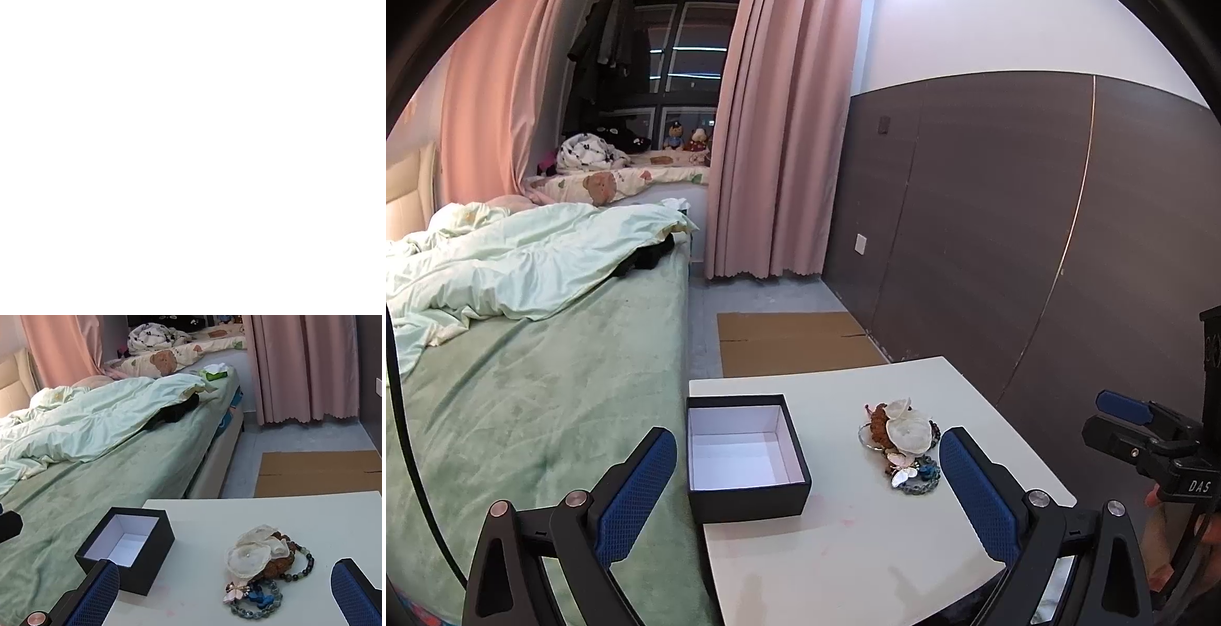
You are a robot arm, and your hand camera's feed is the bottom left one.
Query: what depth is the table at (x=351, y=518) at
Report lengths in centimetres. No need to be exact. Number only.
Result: 35
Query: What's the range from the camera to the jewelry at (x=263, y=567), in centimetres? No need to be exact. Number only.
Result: 27
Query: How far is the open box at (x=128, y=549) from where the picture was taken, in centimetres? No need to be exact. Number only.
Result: 41
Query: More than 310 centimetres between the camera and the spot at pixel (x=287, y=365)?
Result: No
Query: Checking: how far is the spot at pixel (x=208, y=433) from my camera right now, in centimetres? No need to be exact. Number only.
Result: 97
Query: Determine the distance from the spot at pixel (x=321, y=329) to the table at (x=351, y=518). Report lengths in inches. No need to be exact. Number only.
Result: 56
